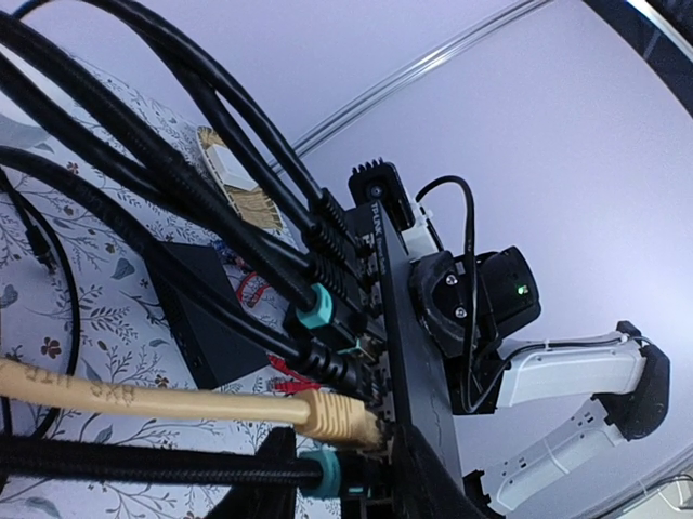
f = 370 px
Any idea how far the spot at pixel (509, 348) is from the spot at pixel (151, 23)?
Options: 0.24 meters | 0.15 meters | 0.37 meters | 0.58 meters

0.37 meters

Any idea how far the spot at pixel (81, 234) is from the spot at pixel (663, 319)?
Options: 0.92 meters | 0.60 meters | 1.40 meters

0.92 meters

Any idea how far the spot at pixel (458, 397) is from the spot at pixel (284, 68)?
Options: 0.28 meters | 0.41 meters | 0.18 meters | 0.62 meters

0.62 meters

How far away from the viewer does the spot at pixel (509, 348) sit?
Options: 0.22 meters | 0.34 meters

0.34 meters

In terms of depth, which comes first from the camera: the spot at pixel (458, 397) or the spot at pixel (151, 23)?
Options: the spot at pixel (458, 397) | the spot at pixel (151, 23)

the spot at pixel (151, 23)

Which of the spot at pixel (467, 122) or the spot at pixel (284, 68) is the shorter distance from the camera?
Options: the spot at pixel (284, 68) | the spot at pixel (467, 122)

the spot at pixel (284, 68)

